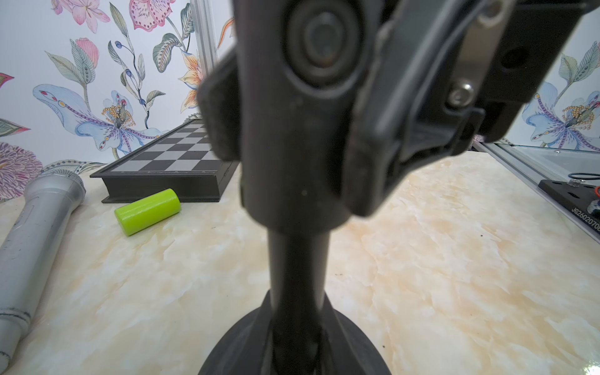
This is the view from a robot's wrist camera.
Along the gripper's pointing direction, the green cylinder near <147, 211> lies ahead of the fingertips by 13 centimeters.
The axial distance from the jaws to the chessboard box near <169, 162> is 22 centimeters.
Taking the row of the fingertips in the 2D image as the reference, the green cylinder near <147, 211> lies above it.
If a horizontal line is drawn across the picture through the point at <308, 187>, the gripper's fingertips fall below it.
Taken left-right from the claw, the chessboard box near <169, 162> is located 19 centimeters to the left.
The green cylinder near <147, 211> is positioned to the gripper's left.
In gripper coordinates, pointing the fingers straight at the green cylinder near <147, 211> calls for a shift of 16 centimeters to the left and 4 centimeters down.
